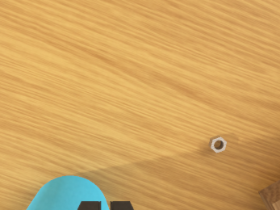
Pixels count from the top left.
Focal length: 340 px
From the viewpoint of this photo, the spot at [58, 89] is 21.4 centimeters away.
The nut near [220, 146] lies at roughly 23.4 centimeters from the camera.
In this image, the depth of the spot at [206, 90] is roughly 22.8 centimeters.
The range from the camera to the spot at [116, 55] is 21.6 centimeters.
Judging by eye, the spot at [157, 134] is 22.8 centimeters from the camera.
The spot at [251, 86] sits 23.2 centimeters from the camera.
From where the picture was taken, the spot at [246, 31] is about 22.6 centimeters away.
From the lens, the spot at [241, 102] is about 23.3 centimeters away.
